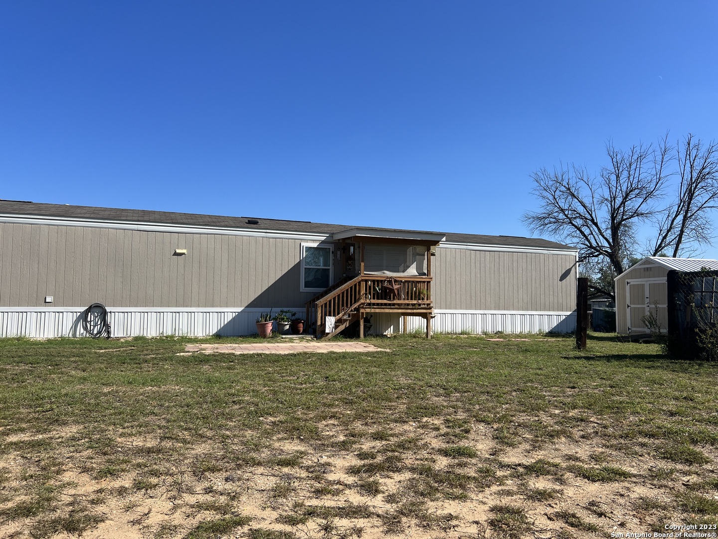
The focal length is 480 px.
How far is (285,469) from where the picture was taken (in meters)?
2.89

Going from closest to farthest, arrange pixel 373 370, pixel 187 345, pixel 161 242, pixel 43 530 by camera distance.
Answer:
pixel 43 530 → pixel 373 370 → pixel 187 345 → pixel 161 242

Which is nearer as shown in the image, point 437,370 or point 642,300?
point 437,370

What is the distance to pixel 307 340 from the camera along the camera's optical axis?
11.1 meters

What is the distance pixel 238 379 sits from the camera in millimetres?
5809

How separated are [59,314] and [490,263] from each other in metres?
11.7

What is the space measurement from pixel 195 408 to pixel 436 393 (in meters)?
2.44

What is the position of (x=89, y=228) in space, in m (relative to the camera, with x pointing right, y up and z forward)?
(-6.23, 0.95, 11.01)

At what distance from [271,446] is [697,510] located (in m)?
2.47

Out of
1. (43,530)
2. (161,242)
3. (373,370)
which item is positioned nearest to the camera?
(43,530)

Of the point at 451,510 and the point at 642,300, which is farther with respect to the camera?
the point at 642,300

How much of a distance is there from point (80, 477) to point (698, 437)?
13.6 ft

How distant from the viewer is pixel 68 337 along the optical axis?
34.9 ft

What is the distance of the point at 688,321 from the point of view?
8.14 meters

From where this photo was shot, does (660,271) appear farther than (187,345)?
Yes

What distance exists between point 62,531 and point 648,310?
1534cm

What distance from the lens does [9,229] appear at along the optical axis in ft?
34.2

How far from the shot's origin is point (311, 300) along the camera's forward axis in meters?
12.7

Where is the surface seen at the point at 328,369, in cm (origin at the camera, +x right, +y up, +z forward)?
(-44, -141, 674)

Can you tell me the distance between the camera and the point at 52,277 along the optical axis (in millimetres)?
10703

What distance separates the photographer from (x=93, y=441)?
332 centimetres

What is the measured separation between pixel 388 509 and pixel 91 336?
34.4 ft

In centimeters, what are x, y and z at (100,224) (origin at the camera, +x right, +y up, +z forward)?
(-601, 104, 1107)
